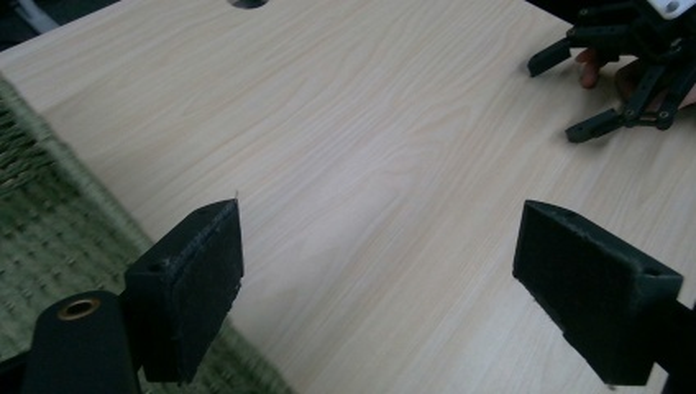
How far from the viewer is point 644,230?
296mm

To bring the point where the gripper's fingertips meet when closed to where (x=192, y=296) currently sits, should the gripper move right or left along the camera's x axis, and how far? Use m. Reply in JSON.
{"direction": "left", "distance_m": 0.041}

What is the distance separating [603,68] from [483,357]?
1.175 feet

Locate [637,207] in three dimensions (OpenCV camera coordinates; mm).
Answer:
(254, 10, 307)

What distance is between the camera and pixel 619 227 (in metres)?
0.29

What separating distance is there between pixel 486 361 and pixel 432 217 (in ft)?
0.36

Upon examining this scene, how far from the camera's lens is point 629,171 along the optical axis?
0.33 metres

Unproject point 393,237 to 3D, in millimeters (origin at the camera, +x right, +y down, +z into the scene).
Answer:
(36, 32, 274)

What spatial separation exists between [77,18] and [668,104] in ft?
1.82

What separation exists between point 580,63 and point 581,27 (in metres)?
0.04

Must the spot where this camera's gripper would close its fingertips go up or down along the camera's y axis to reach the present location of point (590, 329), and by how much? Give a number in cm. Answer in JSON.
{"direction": "down", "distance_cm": 2.1}

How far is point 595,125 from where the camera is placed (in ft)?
1.00

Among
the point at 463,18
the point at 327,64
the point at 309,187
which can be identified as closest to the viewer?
the point at 309,187

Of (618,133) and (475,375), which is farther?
(618,133)

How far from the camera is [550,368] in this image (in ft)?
0.78

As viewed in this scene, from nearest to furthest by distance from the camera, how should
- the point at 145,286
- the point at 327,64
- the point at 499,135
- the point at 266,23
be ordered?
the point at 145,286 < the point at 499,135 < the point at 327,64 < the point at 266,23

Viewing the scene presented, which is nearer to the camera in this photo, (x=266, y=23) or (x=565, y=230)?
(x=565, y=230)

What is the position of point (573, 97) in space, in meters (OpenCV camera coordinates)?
(0.238, -0.103, 0.369)

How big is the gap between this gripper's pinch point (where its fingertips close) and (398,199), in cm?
18.1

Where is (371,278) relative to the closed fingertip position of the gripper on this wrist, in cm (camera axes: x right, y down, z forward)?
(0.8, 5.3, 14.4)

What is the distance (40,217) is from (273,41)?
257 mm

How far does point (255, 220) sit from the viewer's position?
271 millimetres

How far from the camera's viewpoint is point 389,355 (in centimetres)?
23.2

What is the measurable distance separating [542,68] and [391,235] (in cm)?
25.5

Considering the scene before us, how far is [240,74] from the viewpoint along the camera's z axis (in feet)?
1.13

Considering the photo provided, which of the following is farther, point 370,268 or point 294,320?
point 370,268

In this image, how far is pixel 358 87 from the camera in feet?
1.15
